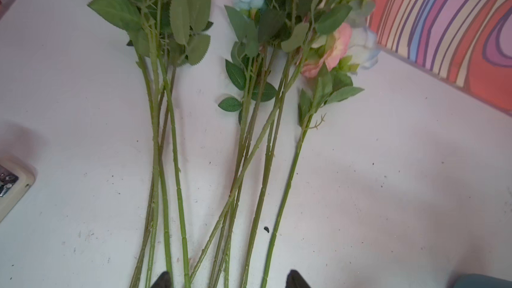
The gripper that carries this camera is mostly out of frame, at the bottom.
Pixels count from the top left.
end effector centering move for the stem near (163, 70): left 0.074 m; up 0.078 m
TCP delta to the flower near (364, 50): right 0.198 m; up 0.101 m; forward 0.267 m
depth to the stem near (163, 70): 0.240 m
